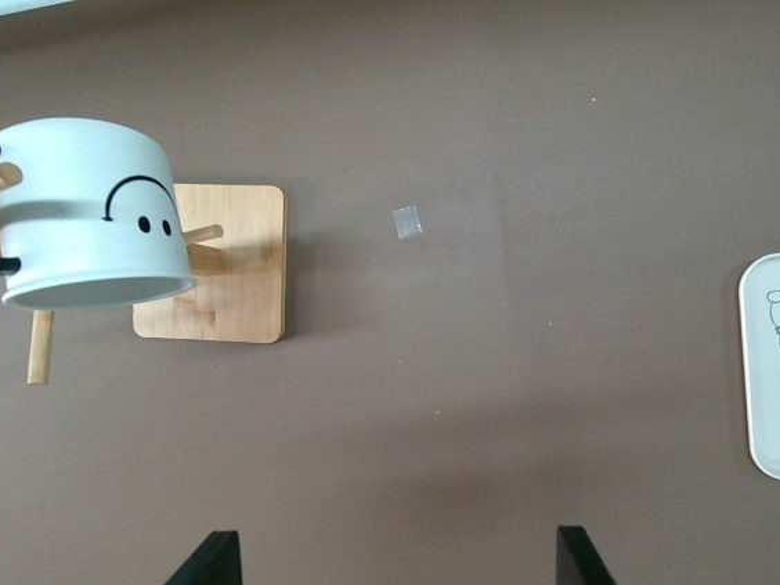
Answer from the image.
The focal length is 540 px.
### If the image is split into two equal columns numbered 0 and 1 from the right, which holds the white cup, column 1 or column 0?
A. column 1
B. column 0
A

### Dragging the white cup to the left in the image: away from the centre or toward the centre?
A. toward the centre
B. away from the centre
B

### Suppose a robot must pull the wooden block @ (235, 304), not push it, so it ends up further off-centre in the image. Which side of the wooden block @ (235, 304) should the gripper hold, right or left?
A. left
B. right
A

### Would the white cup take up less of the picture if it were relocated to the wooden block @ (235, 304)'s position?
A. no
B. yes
B

